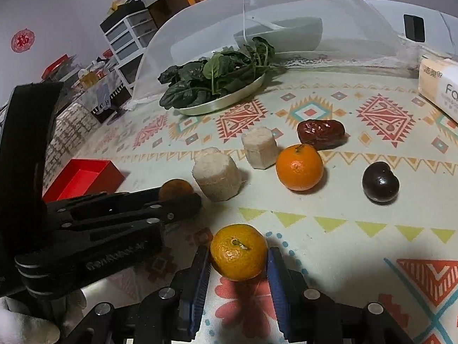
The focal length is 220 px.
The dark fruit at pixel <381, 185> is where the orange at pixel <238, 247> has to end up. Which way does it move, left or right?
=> right
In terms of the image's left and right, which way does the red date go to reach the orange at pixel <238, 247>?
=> left
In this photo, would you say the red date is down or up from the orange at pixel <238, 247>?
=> up
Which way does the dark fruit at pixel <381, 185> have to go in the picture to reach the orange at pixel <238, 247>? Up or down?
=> down
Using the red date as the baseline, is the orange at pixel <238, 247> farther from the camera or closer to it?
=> closer
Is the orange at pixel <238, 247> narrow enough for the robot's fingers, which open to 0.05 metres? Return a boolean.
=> true
